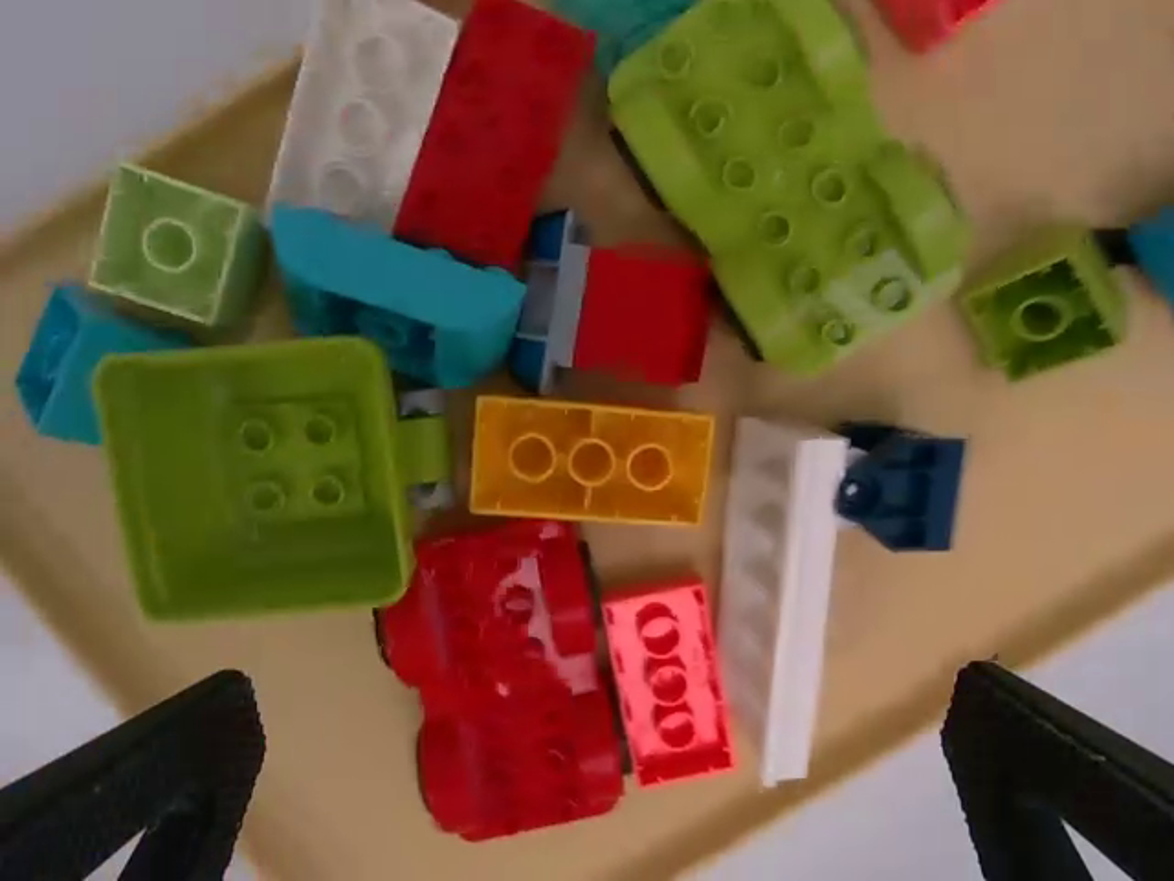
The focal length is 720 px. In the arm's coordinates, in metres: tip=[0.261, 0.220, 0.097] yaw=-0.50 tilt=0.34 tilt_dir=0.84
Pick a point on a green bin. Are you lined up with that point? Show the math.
Green bin: at (259, 478)
Where the gripper would land: (574, 530)
Error right in the picture ≈ -0.078 m
Error up in the picture ≈ 0.016 m
Picture right, in the arm's axes = (cos(yaw), sin(yaw)) = (cos(-0.50), sin(-0.50)) = (0.878, -0.479)
Picture up, in the arm's axes = (-sin(yaw), cos(yaw)) = (0.479, 0.878)
Move = error right × picture right + error up × picture up = -0.078 × (0.878, -0.479) + 0.016 × (0.479, 0.878) = (-0.061, 0.051) m
New position = tip + move = (0.261, 0.220) + (-0.061, 0.051) = (0.200, 0.271) m
Length of the move = √((-0.061)² + 0.051²) = 0.080 m
Lined up (within 0.02 m)? 0.080 ≥ 0.02, so no
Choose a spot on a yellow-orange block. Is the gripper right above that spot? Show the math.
Yellow-orange block: at (589, 459)
Where the gripper would land: (574, 530)
Error right in the picture ≈ 0.005 m
Error up in the picture ≈ 0.019 m
Picture right, in the arm's axes = (cos(yaw), sin(yaw)) = (cos(-0.50), sin(-0.50)) = (0.878, -0.479)
Picture up, in the arm's axes = (-sin(yaw), cos(yaw)) = (0.479, 0.878)
Move = error right × picture right + error up × picture up = 0.005 × (0.878, -0.479) + 0.019 × (0.479, 0.878) = (0.013, 0.014) m
New position = tip + move = (0.261, 0.220) + (0.013, 0.014) = (0.274, 0.234) m
Length of the move = √(0.013² + 0.014²) = 0.019 m
Lined up (within 0.02 m)? 0.019 < 0.02, so yes
